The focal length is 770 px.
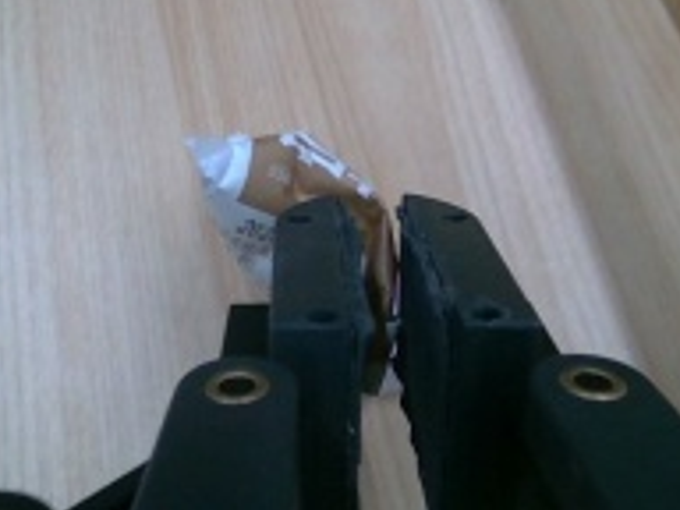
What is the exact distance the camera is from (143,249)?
0.437 ft

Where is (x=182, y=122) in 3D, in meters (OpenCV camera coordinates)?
(-0.030, -0.025, 0.145)

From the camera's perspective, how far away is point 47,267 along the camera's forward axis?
0.131 m

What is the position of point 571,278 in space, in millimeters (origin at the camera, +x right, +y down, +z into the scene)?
(40, 4, 136)

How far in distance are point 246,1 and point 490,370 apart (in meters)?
0.110

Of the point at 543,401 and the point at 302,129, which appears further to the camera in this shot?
the point at 302,129

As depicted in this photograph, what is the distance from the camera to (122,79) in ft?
0.485

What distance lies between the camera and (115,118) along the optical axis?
0.144m

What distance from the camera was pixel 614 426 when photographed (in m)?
0.064

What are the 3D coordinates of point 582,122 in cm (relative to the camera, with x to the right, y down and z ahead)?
(4.7, -2.6, 15.0)

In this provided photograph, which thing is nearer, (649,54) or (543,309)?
(543,309)

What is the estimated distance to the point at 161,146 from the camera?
14.2cm

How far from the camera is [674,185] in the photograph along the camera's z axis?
145mm

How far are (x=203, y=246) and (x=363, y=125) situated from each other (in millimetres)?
39

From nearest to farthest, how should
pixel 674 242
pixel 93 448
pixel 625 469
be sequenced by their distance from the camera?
pixel 625 469, pixel 93 448, pixel 674 242

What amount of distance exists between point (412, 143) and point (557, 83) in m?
0.034

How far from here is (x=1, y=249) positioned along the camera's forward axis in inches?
5.18

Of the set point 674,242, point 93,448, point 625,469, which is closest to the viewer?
point 625,469

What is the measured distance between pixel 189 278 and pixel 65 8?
6.7cm

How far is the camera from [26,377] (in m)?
0.123

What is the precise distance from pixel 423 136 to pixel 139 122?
2.13 inches
